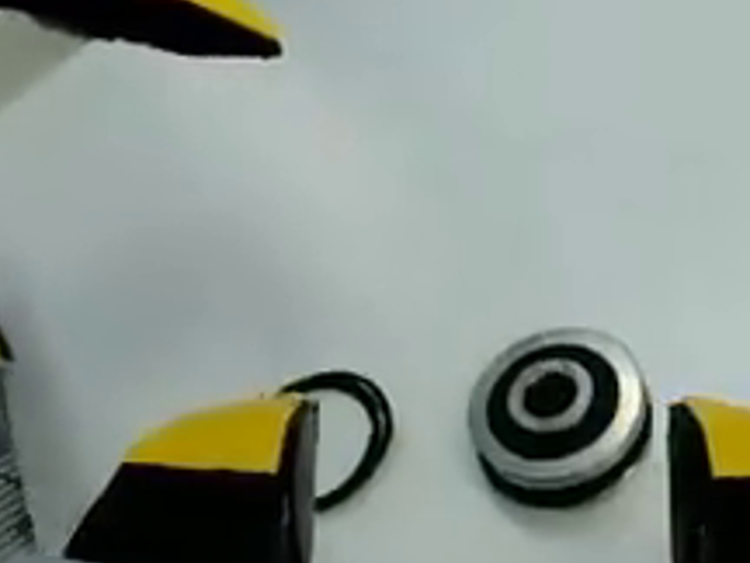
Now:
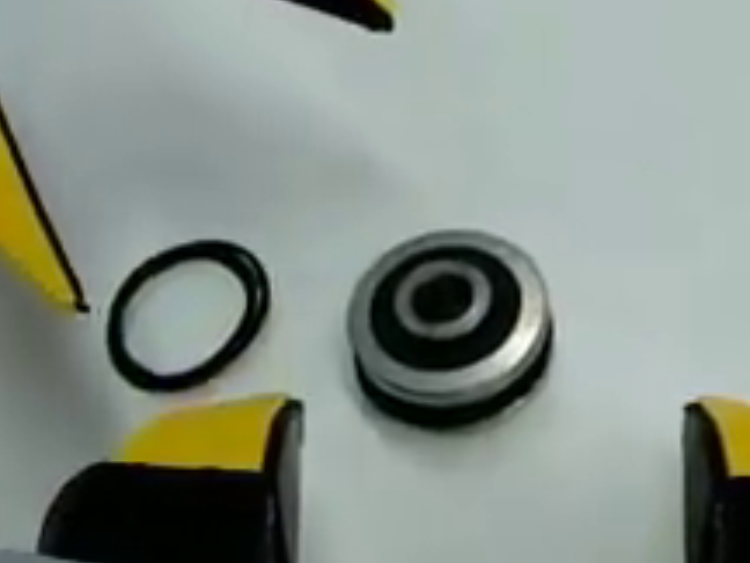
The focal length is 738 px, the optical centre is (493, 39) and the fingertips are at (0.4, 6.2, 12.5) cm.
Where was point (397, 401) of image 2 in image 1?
[521, 488]
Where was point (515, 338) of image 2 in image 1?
[619, 418]
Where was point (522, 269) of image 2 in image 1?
[616, 355]
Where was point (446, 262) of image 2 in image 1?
[549, 361]
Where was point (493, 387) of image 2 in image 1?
[605, 464]
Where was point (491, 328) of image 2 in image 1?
[596, 413]
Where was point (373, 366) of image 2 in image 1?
[496, 461]
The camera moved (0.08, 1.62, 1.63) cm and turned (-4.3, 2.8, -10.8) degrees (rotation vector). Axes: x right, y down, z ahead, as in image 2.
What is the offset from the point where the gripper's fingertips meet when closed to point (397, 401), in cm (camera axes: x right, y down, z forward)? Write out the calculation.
Same point in image 1: (521, 488)
Lens distortion: too large to triangulate
Depth by eye ~ 13.4 cm
Right of the camera ~ -1.9 cm
Down from the camera ~ 7.2 cm
Offset = (right, down, depth) - fingertips = (-1.9, 7.2, 13.4) - (0.4, 6.2, 12.5) = (-2.3, 1.0, 0.9) cm
Would closing now pinch that exact spot? maybe
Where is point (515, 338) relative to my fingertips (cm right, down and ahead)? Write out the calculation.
Same point in image 1: (619, 418)
Lens distortion: too large to triangulate
Depth by eye ~ 13.4 cm
Right of the camera ~ 0.4 cm
Down from the camera ~ 5.8 cm
Offset = (right, down, depth) - fingertips = (0.4, 5.8, 13.4) - (0.4, 6.2, 12.5) = (0.0, -0.4, 0.9) cm
Would closing now pinch that exact spot? maybe
